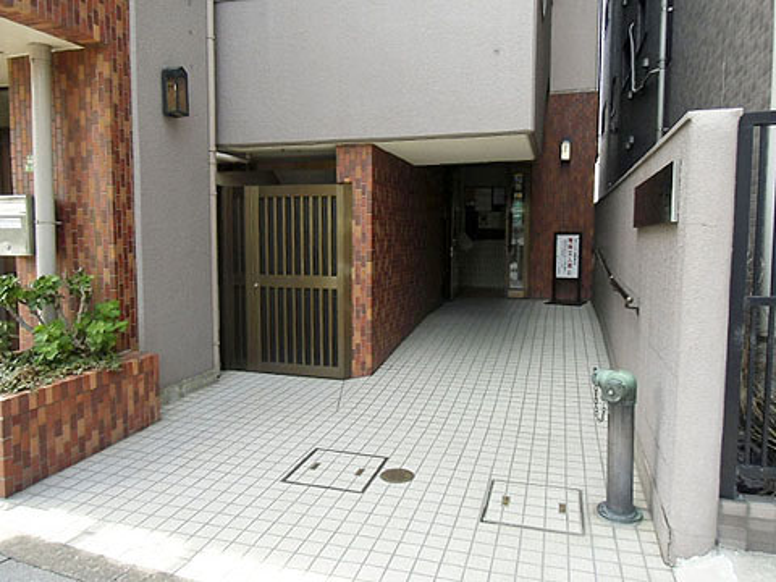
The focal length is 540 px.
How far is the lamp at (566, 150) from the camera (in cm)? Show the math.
Edges: (565, 139), (565, 162)
Real size ≈ 34.3 cm
Apparent size = 162 − 139 = 23 px
Distance from the camera = focal length × real size ÷ apparent size = 540 × 34.3 ÷ 23 = 805.3 cm
